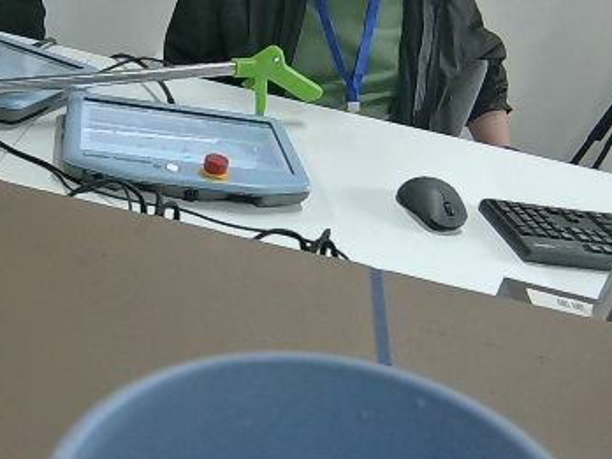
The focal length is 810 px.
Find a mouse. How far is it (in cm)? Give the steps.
Pixel: (428, 197)
Edges: (409, 181), (460, 224)
Size in pixels = √((460 − 409)² + (224 − 181)²) = 67 px
Real size ≈ 8.7 cm
Distance = focal length × real size ÷ size in pixels = 810 × 8.7 ÷ 67 = 105.2 cm
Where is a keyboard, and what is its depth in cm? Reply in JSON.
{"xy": [556, 236], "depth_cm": 102.3}
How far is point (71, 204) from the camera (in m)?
0.665
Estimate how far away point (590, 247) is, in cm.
101.0
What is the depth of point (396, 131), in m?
1.309
